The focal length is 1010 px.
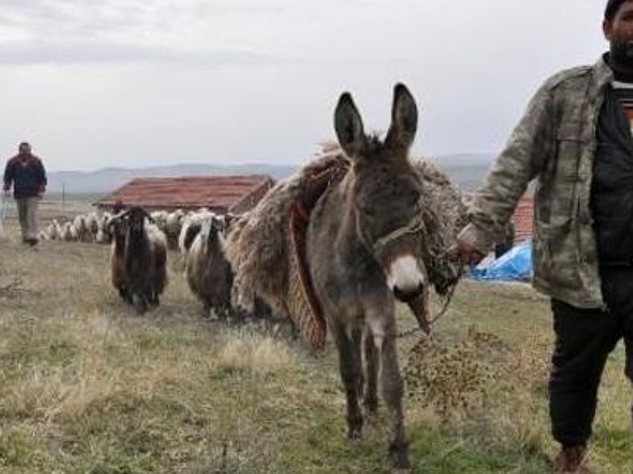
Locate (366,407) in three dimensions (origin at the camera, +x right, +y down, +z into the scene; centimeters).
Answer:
(32, 110, 656)

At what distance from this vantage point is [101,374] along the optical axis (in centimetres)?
695

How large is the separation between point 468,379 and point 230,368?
2.23 meters

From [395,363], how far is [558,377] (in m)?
0.84

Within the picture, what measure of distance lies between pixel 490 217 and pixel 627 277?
698mm

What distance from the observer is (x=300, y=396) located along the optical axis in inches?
286

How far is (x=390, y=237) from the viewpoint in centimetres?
501

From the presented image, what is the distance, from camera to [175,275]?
57.4 ft

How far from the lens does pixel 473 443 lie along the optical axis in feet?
19.7

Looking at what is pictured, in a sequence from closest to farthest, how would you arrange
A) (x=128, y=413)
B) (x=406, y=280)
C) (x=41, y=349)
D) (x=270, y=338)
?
(x=406, y=280) → (x=128, y=413) → (x=41, y=349) → (x=270, y=338)

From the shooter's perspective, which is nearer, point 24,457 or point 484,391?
point 24,457

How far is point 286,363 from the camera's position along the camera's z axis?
8381mm

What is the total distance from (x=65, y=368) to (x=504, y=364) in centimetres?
396

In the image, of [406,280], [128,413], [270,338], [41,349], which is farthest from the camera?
[270,338]

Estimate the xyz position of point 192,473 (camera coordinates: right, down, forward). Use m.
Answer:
(-0.61, 1.16, 5.01)

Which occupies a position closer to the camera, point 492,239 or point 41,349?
point 492,239

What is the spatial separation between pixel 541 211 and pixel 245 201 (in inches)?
1329

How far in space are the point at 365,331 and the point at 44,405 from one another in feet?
6.58

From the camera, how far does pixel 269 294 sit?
23.0 ft

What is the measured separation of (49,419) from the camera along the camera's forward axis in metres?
5.67

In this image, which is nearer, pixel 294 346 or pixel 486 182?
pixel 486 182

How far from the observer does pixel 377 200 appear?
5128 mm

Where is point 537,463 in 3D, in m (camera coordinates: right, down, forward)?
(1.24, 1.27, 5.71)
